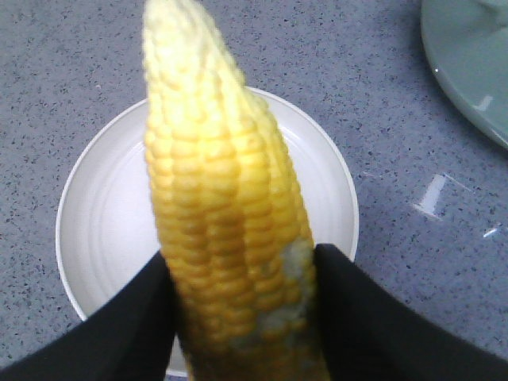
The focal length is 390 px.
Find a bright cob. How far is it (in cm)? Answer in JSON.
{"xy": [235, 237], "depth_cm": 9.3}
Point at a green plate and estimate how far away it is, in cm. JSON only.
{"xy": [464, 32], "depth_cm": 24.3}
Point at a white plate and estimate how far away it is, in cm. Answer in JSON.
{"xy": [106, 234], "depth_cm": 26.2}
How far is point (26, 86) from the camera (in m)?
0.327
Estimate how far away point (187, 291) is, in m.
0.088
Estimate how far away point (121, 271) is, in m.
0.252
